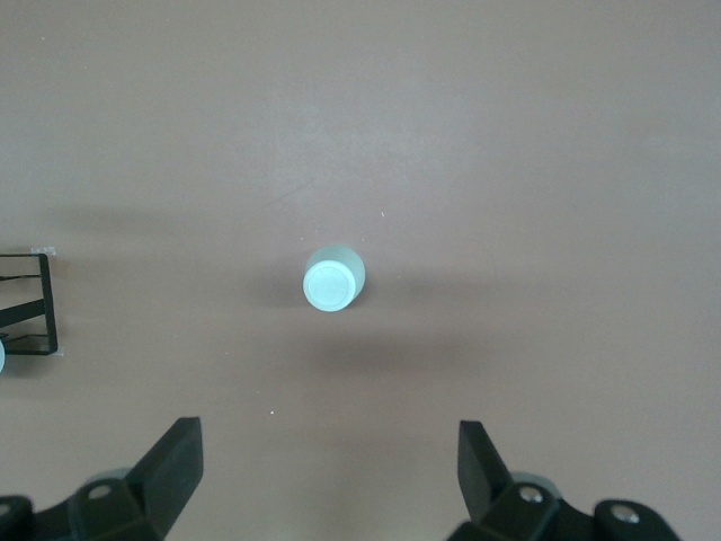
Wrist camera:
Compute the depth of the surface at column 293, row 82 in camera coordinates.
About 0.515m.
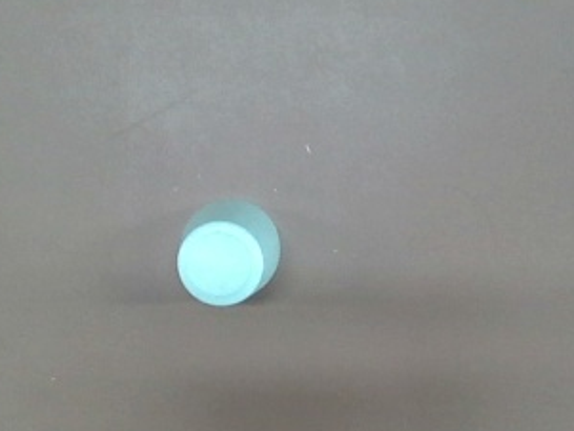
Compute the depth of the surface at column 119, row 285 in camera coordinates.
About 0.569m.
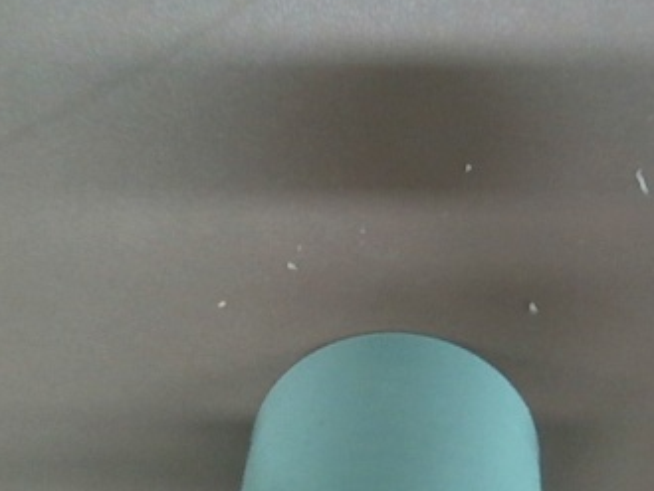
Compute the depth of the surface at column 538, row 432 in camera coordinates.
About 0.192m.
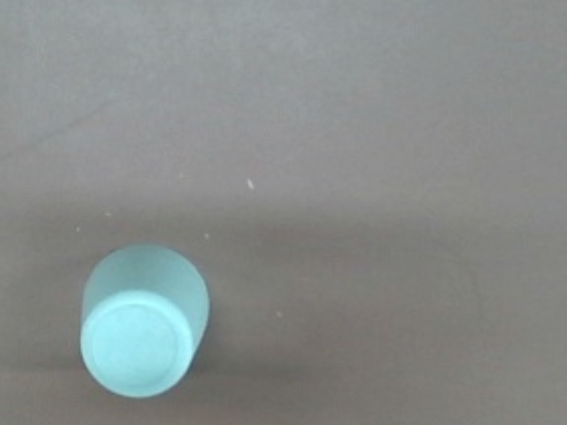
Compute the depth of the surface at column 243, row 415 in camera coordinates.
About 0.478m.
